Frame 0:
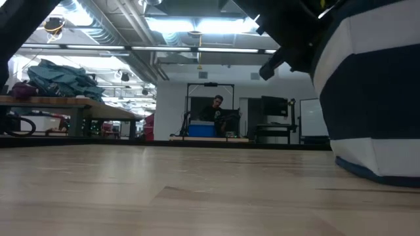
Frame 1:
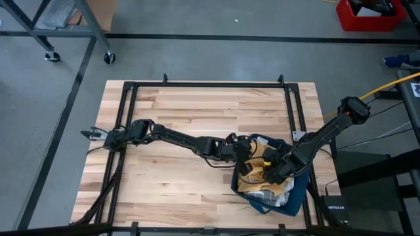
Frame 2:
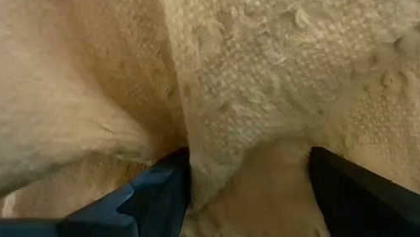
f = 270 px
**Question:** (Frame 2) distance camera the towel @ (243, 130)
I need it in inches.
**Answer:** ~3.6 inches

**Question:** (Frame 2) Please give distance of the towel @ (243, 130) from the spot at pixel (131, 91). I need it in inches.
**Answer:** ~1.7 inches

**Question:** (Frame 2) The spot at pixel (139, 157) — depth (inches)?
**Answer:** ~3.9 inches

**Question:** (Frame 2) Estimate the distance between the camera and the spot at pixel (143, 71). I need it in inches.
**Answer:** ~3.8 inches

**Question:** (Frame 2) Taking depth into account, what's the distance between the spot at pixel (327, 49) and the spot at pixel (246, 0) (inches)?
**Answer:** ~1.2 inches

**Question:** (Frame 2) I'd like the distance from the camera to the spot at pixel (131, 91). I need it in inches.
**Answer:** ~3.9 inches

